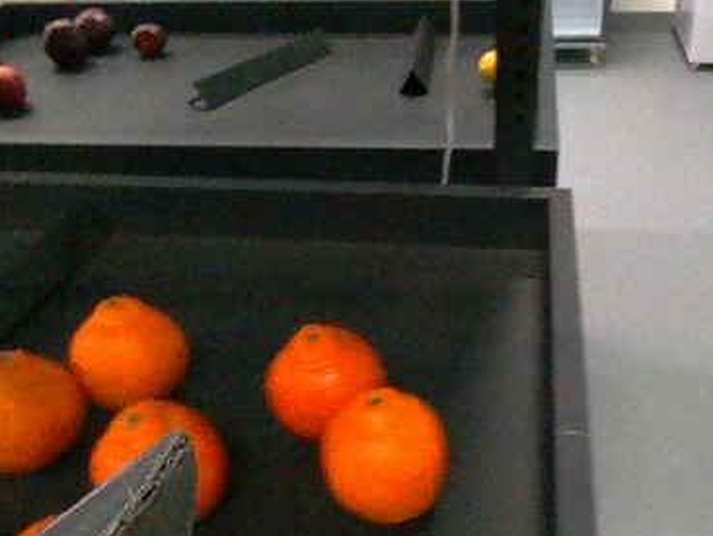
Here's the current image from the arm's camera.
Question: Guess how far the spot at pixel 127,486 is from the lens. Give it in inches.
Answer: Somewhere near 3.5 in.

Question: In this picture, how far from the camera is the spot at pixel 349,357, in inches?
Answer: 25.2 in from the camera.

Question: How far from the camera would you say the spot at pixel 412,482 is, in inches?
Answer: It's 21.5 in away.

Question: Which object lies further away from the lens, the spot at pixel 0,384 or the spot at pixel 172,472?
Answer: The spot at pixel 0,384 is further.

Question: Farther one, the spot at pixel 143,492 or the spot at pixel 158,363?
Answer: It's the spot at pixel 158,363.

